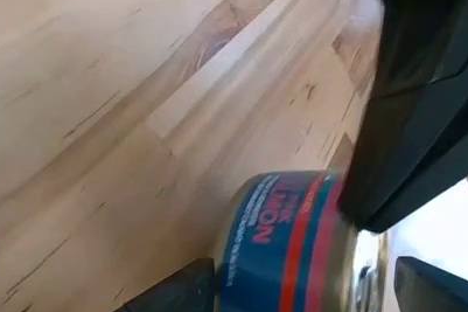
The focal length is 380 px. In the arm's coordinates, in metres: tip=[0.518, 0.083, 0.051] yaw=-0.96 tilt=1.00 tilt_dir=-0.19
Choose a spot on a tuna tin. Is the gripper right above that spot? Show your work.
Tuna tin: pixel (302, 265)
Where the gripper would land: (312, 271)
Gap right in the picture ≈ -0.008 m
Gap up in the picture ≈ 0.001 m
Picture right, in the arm's axes = (cos(yaw), sin(yaw)) = (cos(-0.96), sin(-0.96)) = (0.574, -0.819)
Picture up, in the arm's axes = (-sin(yaw), cos(yaw)) = (0.819, 0.574)
Move = gap right × picture right + gap up × picture up = -0.008 × (0.574, -0.819) + 0.001 × (0.819, 0.574) = (-0.004, 0.007) m
New position = tip + move = (0.518, 0.083) + (-0.004, 0.007) = (0.514, 0.090) m
Length of the move = √((-0.004)² + 0.007²) = 0.008 m
Lined up (within 0.02 m)? 0.008 < 0.02, so yes
